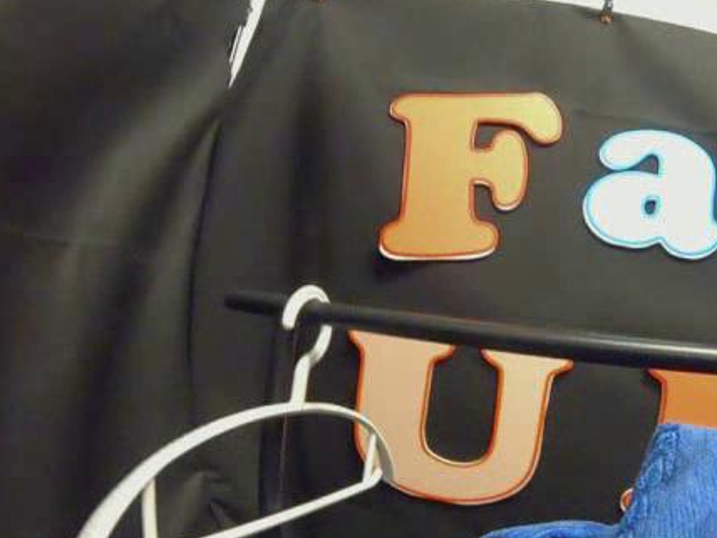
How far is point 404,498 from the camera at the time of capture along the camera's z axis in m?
0.73

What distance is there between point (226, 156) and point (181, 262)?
223 mm

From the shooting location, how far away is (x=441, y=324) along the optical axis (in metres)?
0.32

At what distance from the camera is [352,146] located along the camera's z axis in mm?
845

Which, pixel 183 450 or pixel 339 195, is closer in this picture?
pixel 183 450

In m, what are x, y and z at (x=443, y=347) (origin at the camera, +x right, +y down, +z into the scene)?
(0.117, 0.126, 0.743)

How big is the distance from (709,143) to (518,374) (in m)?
0.53

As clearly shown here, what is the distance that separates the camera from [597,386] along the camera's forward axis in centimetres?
67.1

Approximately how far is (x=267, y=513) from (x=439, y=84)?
0.76m

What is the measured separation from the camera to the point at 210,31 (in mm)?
854

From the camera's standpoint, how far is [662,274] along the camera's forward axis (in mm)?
676

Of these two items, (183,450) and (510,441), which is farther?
(510,441)

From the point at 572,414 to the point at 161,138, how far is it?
2.491 ft

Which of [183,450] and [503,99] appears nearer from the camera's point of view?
[183,450]

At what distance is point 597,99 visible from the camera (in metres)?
0.77

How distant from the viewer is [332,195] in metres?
0.83

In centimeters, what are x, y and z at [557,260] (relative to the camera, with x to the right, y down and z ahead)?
(28.1, -1.4, 72.3)

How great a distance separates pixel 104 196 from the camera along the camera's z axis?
2.155 ft

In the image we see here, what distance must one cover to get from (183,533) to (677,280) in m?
0.89

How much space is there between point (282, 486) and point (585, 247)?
1.862 ft

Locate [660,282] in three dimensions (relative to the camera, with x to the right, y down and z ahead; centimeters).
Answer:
(42.7, 2.1, 67.4)
